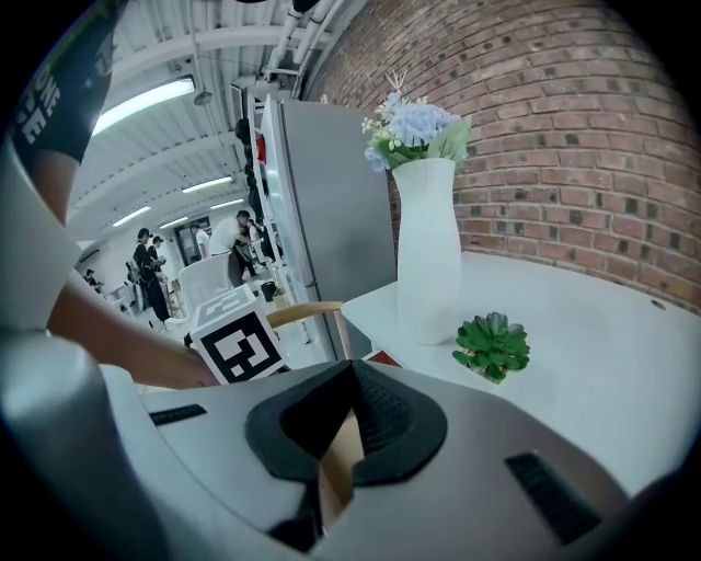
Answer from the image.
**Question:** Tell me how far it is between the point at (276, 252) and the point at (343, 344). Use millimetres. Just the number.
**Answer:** 833

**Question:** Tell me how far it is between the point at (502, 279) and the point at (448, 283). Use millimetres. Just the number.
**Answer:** 334

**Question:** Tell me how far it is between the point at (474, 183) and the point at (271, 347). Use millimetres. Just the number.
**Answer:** 785

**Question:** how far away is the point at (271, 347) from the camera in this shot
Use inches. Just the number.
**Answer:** 5.1

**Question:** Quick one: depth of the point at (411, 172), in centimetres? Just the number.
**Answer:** 16.1

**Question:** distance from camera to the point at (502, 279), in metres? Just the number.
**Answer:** 0.358

